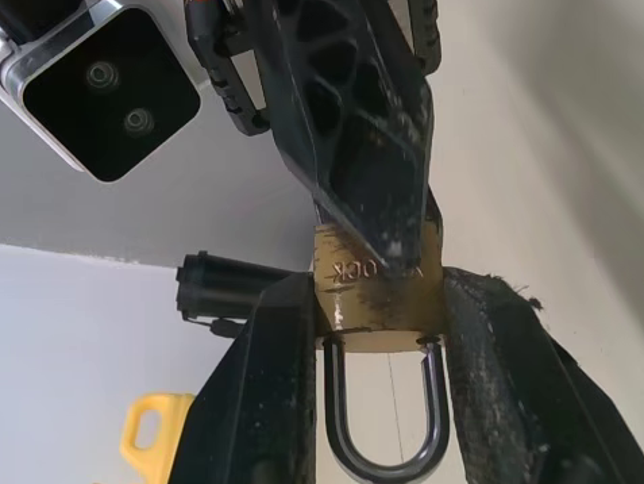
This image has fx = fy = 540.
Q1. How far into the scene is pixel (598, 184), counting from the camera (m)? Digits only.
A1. 0.209

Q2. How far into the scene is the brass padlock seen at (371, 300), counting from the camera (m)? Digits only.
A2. 0.088

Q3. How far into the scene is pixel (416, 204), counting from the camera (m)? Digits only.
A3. 0.084

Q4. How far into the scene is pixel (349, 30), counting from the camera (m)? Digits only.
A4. 0.093

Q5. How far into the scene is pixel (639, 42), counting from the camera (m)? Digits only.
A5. 0.198

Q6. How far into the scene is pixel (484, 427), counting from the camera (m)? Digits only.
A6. 0.072

